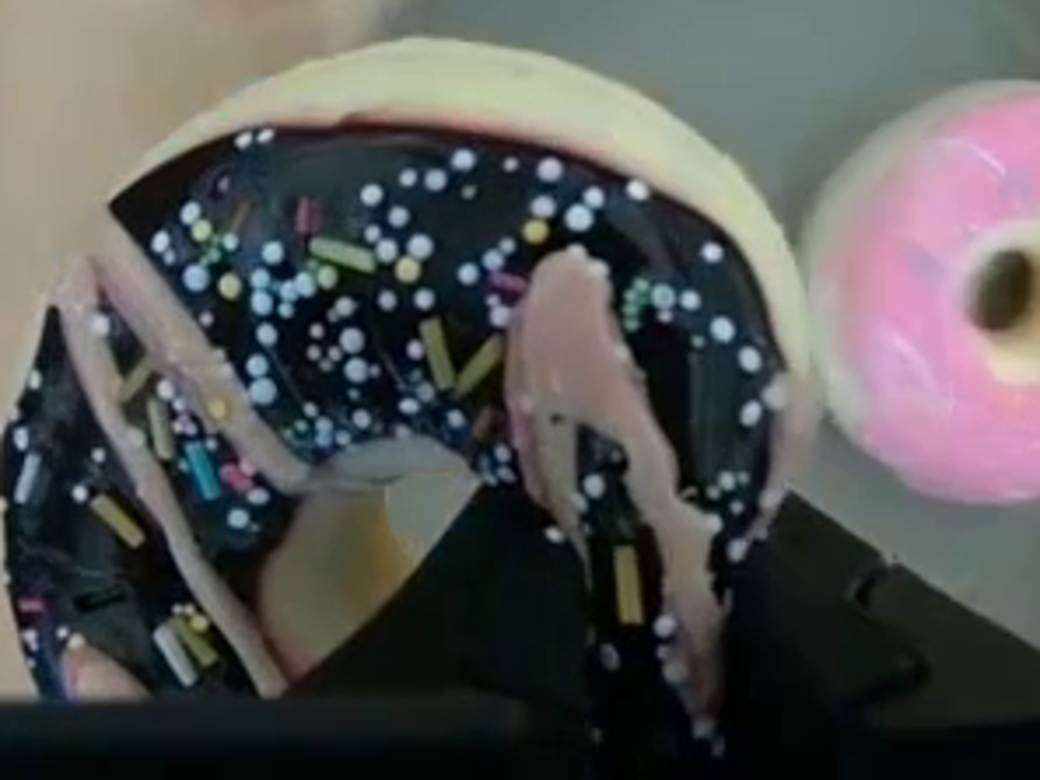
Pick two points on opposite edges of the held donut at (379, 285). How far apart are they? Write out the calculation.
True size ~ 6.0 cm
Edges: (54, 298), (761, 524)
Size in pixels = sqrt((761 - 54)**2 + (524 - 298)**2) = 742 px
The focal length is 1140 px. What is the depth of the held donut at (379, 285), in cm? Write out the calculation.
Depth = focal length * true size / size in pixels = 1140 * 6.0 / 742 = 9.2 cm
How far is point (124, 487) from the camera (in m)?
0.10
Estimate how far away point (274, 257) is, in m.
0.09
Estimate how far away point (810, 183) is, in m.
0.23
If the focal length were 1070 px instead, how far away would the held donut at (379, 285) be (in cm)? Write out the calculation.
Depth = focal length * true size / size in pixels = 1070 * 6.0 / 742 = 8.7 cm
